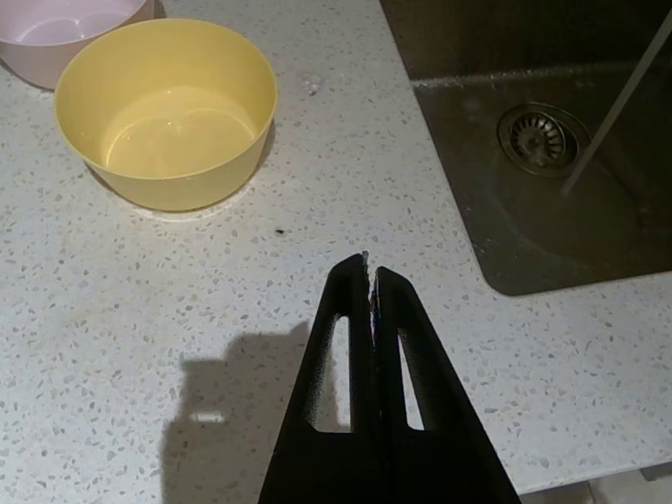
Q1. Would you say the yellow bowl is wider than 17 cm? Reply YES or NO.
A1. NO.

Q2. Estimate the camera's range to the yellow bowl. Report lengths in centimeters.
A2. 33.8 cm.

